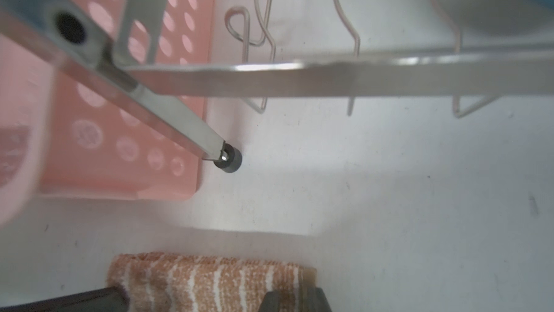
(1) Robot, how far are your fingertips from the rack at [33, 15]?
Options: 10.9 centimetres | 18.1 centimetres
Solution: 10.9 centimetres
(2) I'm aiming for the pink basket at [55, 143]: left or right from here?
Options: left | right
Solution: left
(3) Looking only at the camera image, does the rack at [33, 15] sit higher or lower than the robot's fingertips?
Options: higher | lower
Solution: higher
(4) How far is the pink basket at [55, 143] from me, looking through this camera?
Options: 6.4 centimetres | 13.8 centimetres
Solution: 6.4 centimetres
